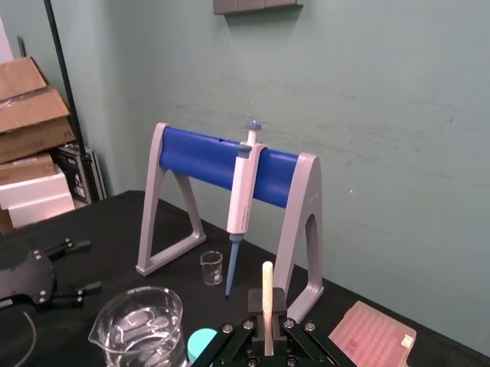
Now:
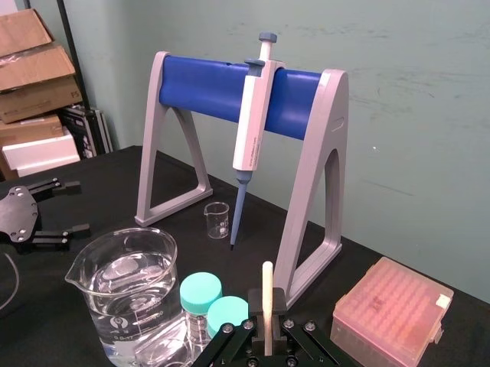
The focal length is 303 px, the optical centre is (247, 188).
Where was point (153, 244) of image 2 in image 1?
[161, 301]
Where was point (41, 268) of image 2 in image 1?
[52, 321]
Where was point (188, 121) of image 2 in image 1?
[184, 179]
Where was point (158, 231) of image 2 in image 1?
[166, 290]
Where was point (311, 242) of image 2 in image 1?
[296, 285]
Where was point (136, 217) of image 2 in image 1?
[137, 267]
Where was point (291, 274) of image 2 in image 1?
hidden
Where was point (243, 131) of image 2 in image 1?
[235, 202]
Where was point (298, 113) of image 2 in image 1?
[280, 186]
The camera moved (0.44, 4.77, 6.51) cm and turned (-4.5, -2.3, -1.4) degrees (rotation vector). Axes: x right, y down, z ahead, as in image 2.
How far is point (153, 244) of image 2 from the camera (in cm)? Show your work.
In image 1: (161, 301)
Lens distortion: small
With the camera's turn undone = (161, 301) rotated by (4.5, 2.3, 1.4) degrees = (174, 272)
Disparity in y = 272 - 244 = 28 px
Pixels from centre = 272 - 188 = 84 px
Depth = (focal length × move down - pixels from centre × move ahead) / disparity = (303 × 4.77 - 84 × 6.51) / 28 = (1445.31 - 546.84) / 28 = 898.47 / 28 = 32.1 cm
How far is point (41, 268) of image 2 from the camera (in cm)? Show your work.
In image 1: (52, 321)
Lens distortion: small
With the camera's turn undone = (52, 321) rotated by (4.5, 2.3, 1.4) degrees = (71, 286)
Disparity in x = 71 - 41 = 30 px
Pixels from centre = 71 - 247 = -176 px
Depth = (focal length × move right - pixels from centre × move ahead) / disparity = (303 × 0.44 - (-176) × 6.51) / 30 = (133.32 - (-1145.76)) / 30 = 1279.08 / 30 = 42.6 cm
